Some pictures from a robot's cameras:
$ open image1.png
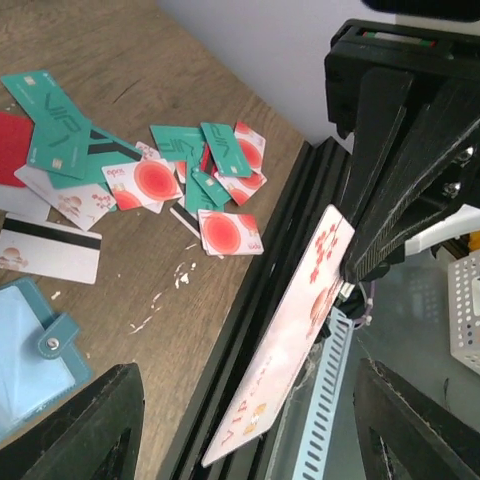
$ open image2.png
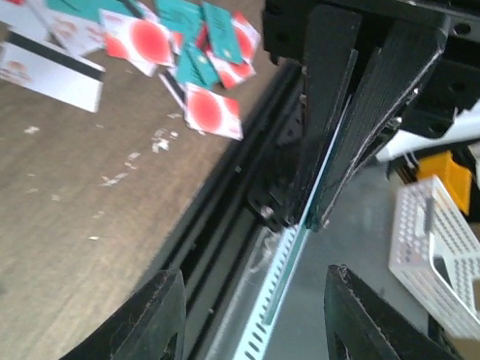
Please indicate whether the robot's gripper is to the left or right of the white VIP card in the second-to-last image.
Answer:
Right.
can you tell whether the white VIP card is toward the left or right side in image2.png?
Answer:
Left.
